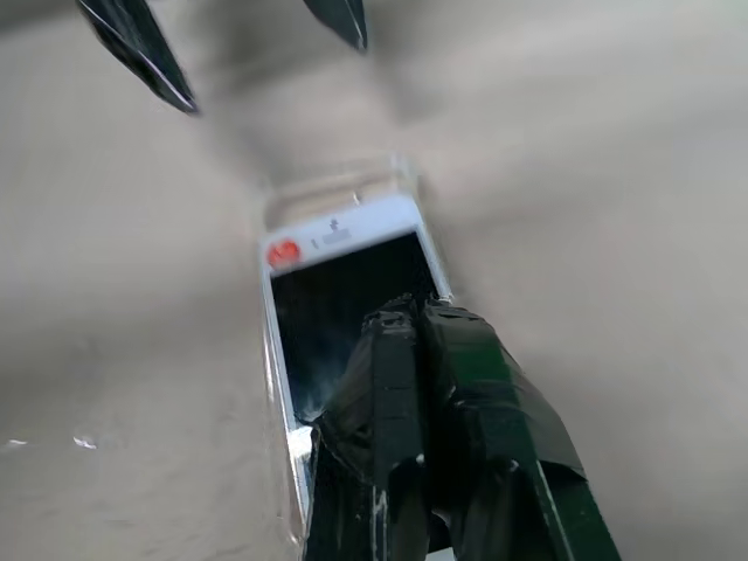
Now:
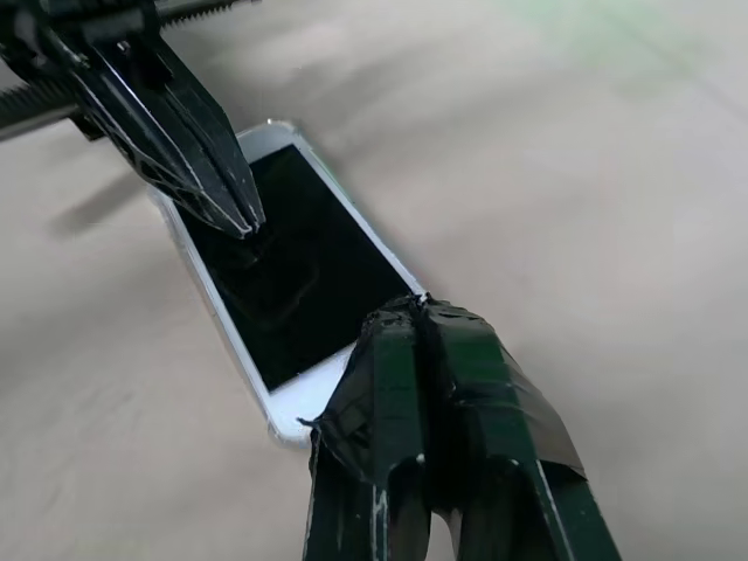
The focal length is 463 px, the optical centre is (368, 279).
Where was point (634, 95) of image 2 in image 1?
out of view
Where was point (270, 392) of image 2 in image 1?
hidden
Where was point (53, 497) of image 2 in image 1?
[246, 476]
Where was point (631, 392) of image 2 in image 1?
out of view
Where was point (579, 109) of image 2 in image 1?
out of view
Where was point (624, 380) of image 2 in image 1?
out of view
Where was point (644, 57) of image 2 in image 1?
out of view
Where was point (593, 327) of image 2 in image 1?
out of view
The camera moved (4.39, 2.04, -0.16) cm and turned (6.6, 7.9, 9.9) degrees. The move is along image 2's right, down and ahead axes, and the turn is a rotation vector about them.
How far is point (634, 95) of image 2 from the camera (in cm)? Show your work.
In image 1: out of view, so can't triangulate
Estimated depth: about 18.5 cm
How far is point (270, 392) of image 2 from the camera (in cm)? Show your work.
In image 1: hidden, so can't triangulate
Estimated depth: about 13.3 cm
